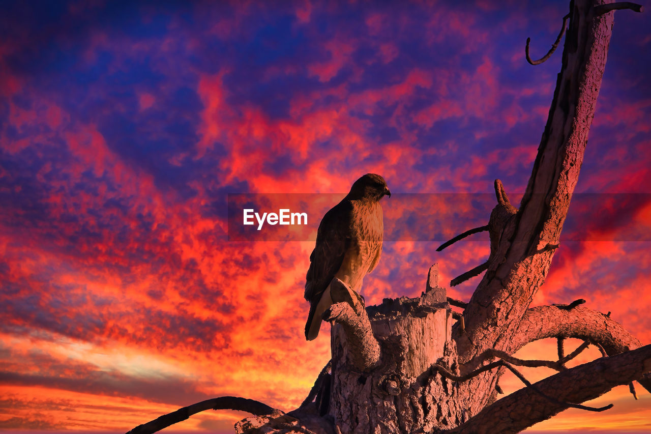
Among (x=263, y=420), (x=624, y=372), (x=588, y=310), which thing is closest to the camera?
(x=624, y=372)

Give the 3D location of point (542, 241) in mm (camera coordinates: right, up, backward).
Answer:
(2123, -244, -4559)

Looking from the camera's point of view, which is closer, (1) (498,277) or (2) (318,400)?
(2) (318,400)

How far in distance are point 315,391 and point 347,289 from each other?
1.30 meters

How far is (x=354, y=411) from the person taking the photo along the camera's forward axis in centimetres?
343

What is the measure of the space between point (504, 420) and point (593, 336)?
141 inches

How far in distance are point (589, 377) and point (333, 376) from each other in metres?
1.82

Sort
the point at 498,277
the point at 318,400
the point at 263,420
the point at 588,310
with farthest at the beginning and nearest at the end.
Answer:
1. the point at 588,310
2. the point at 498,277
3. the point at 318,400
4. the point at 263,420

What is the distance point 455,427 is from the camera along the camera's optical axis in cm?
342

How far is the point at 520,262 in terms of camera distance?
456 centimetres

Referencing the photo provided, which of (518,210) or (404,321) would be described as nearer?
(404,321)

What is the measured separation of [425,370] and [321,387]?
0.93m

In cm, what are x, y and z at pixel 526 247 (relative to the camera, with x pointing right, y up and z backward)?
(198, -29, -458)

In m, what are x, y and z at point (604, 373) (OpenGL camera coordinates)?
(1.69, -0.94, -2.81)

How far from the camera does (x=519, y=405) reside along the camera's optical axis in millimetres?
2957

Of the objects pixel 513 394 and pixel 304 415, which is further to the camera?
pixel 304 415

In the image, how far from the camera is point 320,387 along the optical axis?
394 cm

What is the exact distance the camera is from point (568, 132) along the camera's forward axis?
427 centimetres

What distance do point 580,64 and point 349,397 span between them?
3.56m

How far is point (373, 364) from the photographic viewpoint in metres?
3.44

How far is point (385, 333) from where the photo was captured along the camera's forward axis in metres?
3.55

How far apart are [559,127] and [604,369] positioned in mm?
2341

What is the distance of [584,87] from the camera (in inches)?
167
